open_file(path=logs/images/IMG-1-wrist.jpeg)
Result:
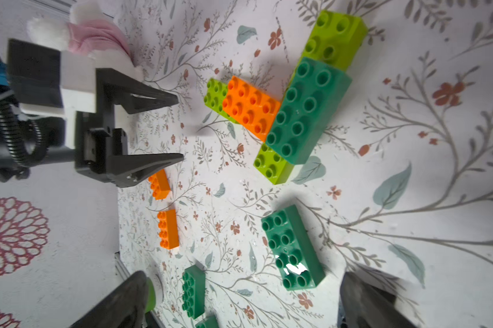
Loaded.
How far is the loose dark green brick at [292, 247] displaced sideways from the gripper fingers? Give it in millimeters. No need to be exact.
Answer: 41 millimeters to the right
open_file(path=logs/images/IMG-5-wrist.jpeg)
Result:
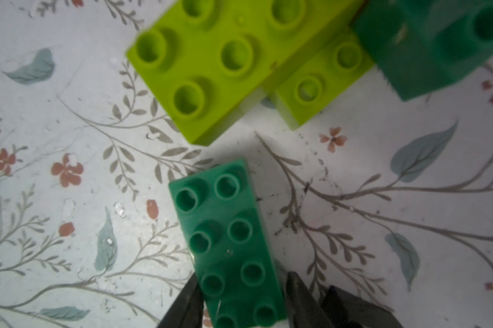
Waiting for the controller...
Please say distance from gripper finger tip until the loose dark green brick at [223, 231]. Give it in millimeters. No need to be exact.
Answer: 36 millimeters
